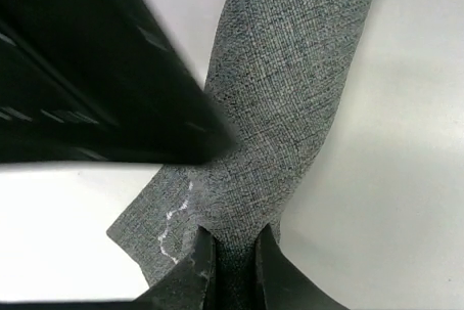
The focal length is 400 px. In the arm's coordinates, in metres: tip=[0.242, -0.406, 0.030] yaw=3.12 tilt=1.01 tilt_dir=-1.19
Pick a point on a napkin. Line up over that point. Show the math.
Napkin: at (292, 56)
Going straight down, the gripper lands at: (264, 226)
Gap right in the image ≈ 0.026 m
Gap up in the image ≈ 0.059 m
Image right, in the arm's axes = (cos(yaw), sin(yaw)) = (cos(3.12), sin(3.12)) = (-1.000, 0.022)
Image up, in the arm's axes = (-sin(yaw), cos(yaw)) = (-0.022, -1.000)
Move = gap right × image right + gap up × image up = 0.026 × (-1.000, 0.022) + 0.059 × (-0.022, -1.000) = (-0.027, -0.058) m
Goal = tip + move = (0.242, -0.406) + (-0.027, -0.058) = (0.215, -0.464) m
Distance to move = √((-0.027)² + (-0.058)²) = 0.064 m
Already lined up (within 0.02 m)? 0.064 ≥ 0.02, so no
